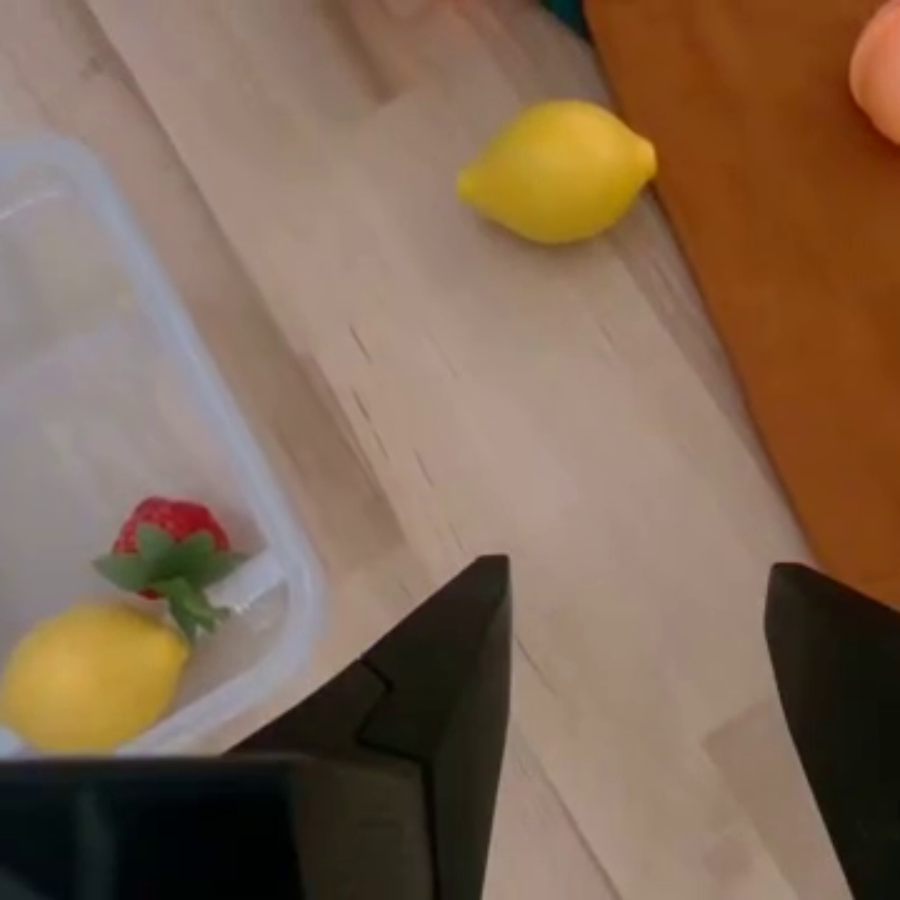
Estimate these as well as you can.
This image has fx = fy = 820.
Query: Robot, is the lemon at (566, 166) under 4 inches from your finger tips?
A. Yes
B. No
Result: B. No
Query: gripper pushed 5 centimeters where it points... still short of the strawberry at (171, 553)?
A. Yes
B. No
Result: A. Yes
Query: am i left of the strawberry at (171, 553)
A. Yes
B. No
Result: B. No
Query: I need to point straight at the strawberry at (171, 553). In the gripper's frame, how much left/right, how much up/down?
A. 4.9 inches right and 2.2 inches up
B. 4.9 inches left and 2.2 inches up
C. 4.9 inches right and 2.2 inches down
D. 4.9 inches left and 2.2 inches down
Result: D. 4.9 inches left and 2.2 inches down
